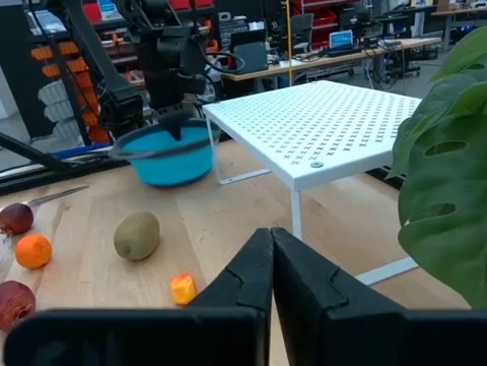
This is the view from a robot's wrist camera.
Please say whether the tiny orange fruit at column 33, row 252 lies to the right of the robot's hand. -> no
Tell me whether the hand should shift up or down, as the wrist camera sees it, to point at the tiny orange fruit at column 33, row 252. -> down
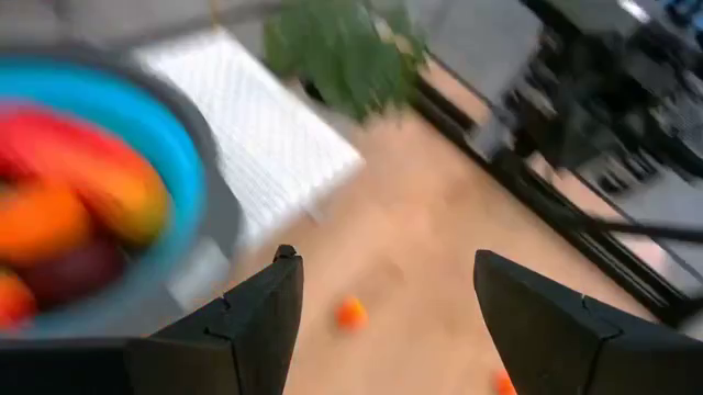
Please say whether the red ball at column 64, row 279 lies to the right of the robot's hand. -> no
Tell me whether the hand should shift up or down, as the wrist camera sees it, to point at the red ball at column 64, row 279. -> down
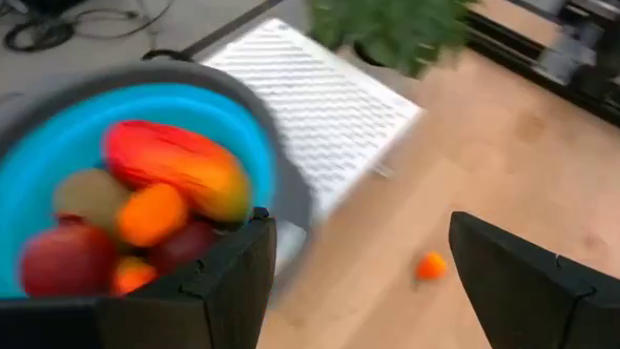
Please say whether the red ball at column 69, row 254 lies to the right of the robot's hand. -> no
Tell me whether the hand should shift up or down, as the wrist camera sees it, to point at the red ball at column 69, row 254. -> down
